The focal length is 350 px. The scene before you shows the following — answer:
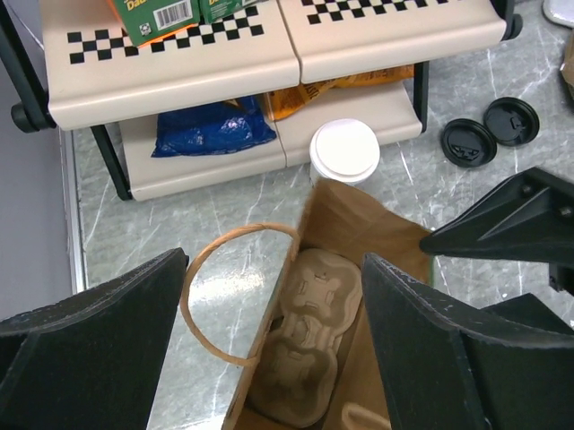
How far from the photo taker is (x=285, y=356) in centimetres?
44.4

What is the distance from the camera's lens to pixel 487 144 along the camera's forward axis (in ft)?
1.93

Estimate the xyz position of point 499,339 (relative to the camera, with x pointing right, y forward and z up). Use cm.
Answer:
(3.8, 6.2, -2.2)

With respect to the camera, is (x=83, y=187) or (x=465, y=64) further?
(x=465, y=64)

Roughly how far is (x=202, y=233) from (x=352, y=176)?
233 mm

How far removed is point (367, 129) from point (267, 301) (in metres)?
0.27

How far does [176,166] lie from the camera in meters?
0.52

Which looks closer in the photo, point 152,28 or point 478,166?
point 152,28

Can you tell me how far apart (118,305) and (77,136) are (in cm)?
56.4

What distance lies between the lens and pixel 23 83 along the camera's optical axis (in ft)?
0.98

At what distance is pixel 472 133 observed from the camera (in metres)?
0.59

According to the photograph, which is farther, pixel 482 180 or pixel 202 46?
pixel 482 180

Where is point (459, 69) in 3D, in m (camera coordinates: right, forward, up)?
(0.319, 0.639, 0.272)

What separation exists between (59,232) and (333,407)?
1.467 feet

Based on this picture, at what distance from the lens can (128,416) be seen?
99 mm

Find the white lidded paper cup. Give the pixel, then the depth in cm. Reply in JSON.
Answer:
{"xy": [344, 150], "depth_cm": 44.0}

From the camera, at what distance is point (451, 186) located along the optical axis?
570 millimetres

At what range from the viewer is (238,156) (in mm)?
529
